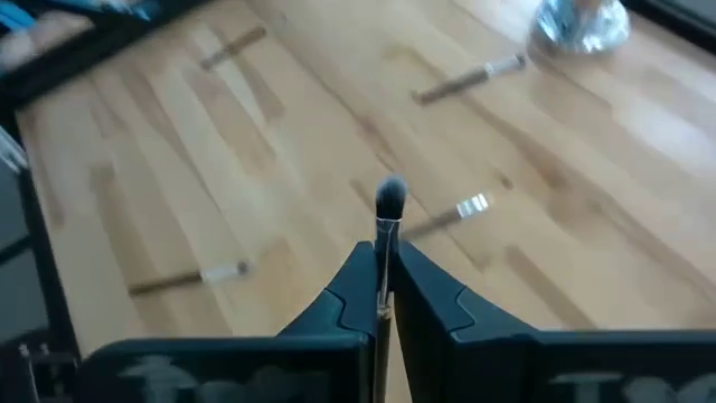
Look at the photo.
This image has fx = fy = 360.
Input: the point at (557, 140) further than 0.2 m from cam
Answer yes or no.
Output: yes
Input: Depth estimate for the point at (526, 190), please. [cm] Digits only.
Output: 36.4
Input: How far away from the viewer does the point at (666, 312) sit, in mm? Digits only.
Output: 301
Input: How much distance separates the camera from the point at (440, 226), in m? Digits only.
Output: 0.362
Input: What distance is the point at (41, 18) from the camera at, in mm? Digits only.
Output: 611
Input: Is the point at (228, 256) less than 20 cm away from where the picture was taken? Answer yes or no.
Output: no
